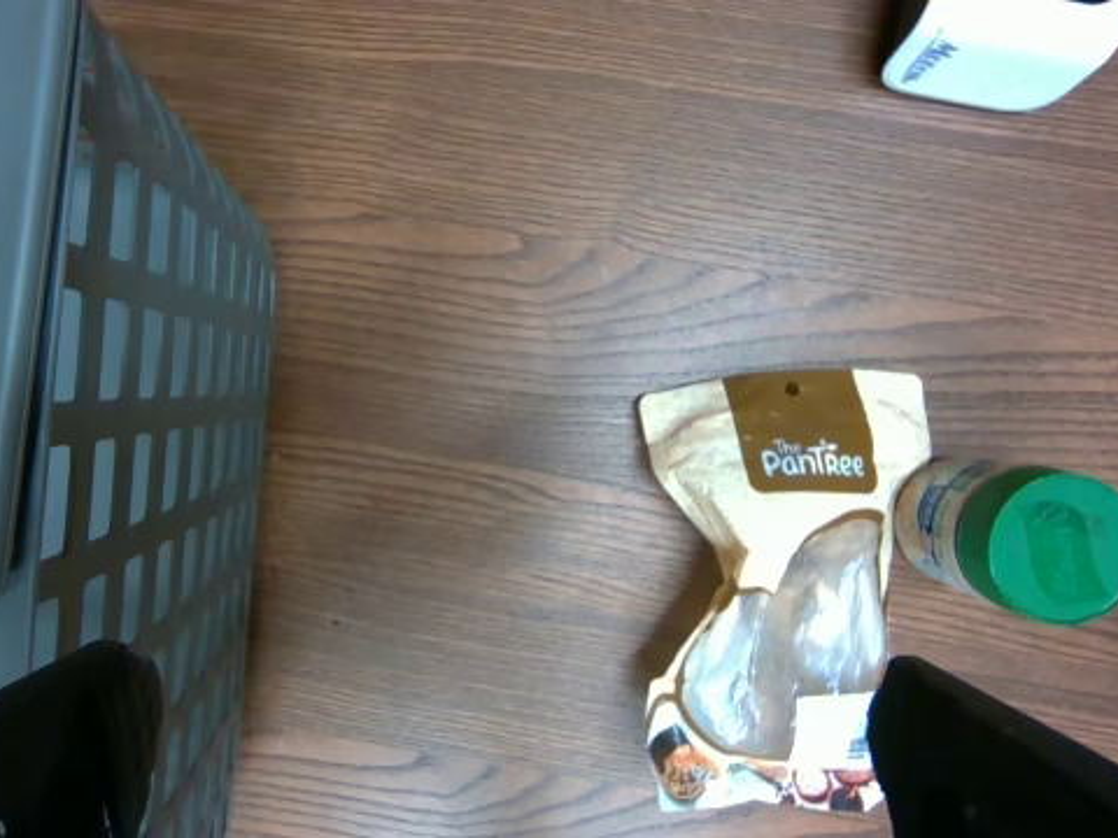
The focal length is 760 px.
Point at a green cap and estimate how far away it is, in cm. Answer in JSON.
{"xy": [1051, 531], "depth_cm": 32.0}
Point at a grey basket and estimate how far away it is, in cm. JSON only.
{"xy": [17, 266], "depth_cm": 12.7}
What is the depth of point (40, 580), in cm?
14.6
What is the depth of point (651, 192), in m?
0.403
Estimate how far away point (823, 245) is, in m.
0.403
